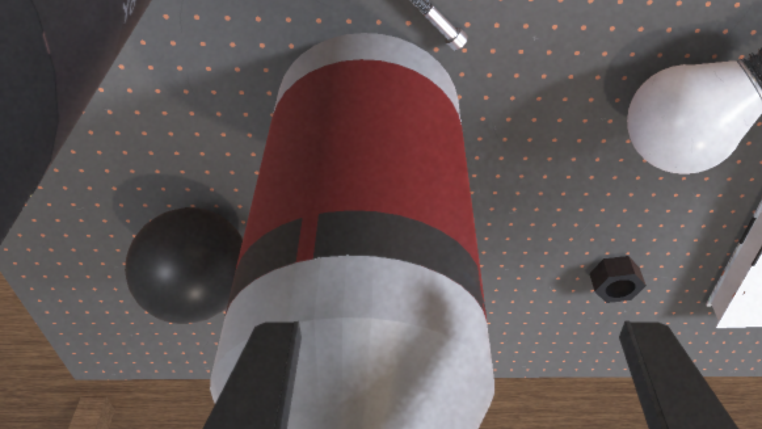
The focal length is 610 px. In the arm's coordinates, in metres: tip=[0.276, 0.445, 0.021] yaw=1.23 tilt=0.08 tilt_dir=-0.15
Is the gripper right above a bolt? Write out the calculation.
Bolt: at (426, 8)
Where the gripper would land: (433, 21)
Gap right in the image ≈ -0.002 m
Gap up in the image ≈ 0.003 m
Image right, in the arm's axes = (cos(yaw), sin(yaw)) = (cos(1.23), sin(1.23)) = (0.334, 0.942)
Image up, in the arm's axes = (-sin(yaw), cos(yaw)) = (-0.942, 0.334)
Move = gap right × image right + gap up × image up = -0.002 × (0.334, 0.942) + 0.003 × (-0.942, 0.334) = (-0.003, -0.001) m
Goal = tip + move = (0.276, 0.445) + (-0.003, -0.001) = (0.273, 0.444) m
Distance to move = √((-0.003)² + (-0.001)²) = 0.003 m
Lined up (within 0.02 m)? 0.003 < 0.02, so yes
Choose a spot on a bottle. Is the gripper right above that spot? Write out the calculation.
Bottle: at (367, 272)
Where the gripper would land: (433, 21)
Gap right in the image ≈ -0.017 m
Gap up in the image ≈ -0.007 m
Image right, in the arm's axes = (cos(yaw), sin(yaw)) = (cos(1.23), sin(1.23)) = (0.334, 0.942)
Image up, in the arm's axes = (-sin(yaw), cos(yaw)) = (-0.942, 0.334)
Move = gap right × image right + gap up × image up = -0.017 × (0.334, 0.942) + (-0.007) × (-0.942, 0.334) = (0.001, -0.018) m
Goal = tip + move = (0.276, 0.445) + (0.001, -0.018) = (0.277, 0.427) m
Distance to move = √(0.001² + (-0.018)²) = 0.018 m
Lined up (within 0.02 m)? 0.018 < 0.02, so yes
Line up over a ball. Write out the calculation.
Ball: at (184, 265)
Where the gripper would land: (433, 21)
Gap right in the image ≈ -0.083 m
Gap up in the image ≈ -0.076 m
Image right, in the arm's axes = (cos(yaw), sin(yaw)) = (cos(1.23), sin(1.23)) = (0.334, 0.942)
Image up, in the arm's axes = (-sin(yaw), cos(yaw)) = (-0.942, 0.334)
Move = gap right × image right + gap up × image up = -0.083 × (0.334, 0.942) + (-0.076) × (-0.942, 0.334) = (0.044, -0.104) m
Goal = tip + move = (0.276, 0.445) + (0.044, -0.104) = (0.320, 0.341) m
Distance to move = √(0.044² + (-0.104)²) = 0.113 m
Lined up already (within 0.02 m)? 0.113 ≥ 0.02, so no
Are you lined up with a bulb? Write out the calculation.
Bulb: at (714, 104)
Where the gripper would land: (433, 21)
Gap right in the image ≈ 0.080 m
Gap up in the image ≈ -0.014 m
Image right, in the arm's axes = (cos(yaw), sin(yaw)) = (cos(1.23), sin(1.23)) = (0.334, 0.942)
Image up, in the arm's axes = (-sin(yaw), cos(yaw)) = (-0.942, 0.334)
Move = gap right × image right + gap up × image up = 0.080 × (0.334, 0.942) + (-0.014) × (-0.942, 0.334) = (0.040, 0.071) m
Goal = tip + move = (0.276, 0.445) + (0.040, 0.071) = (0.316, 0.516) m
Distance to move = √(0.040² + 0.071²) = 0.081 m
Lined up (within 0.02 m)? 0.081 ≥ 0.02, so no
